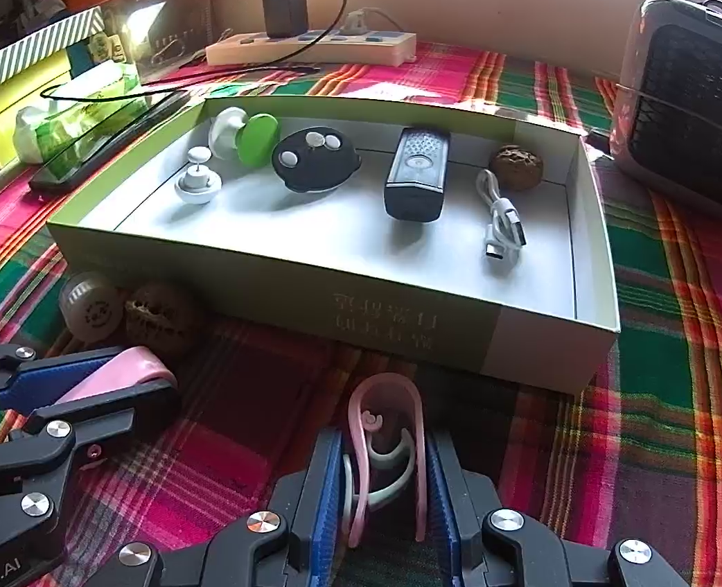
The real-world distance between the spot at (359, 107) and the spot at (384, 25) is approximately 33.3 centimeters.
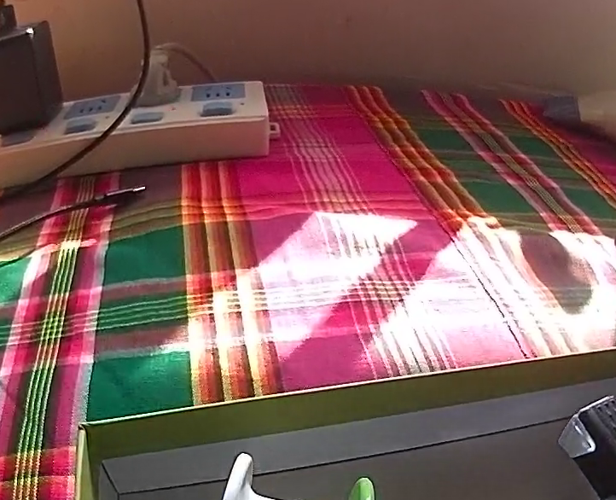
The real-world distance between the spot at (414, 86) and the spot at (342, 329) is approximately 31.9 centimeters.
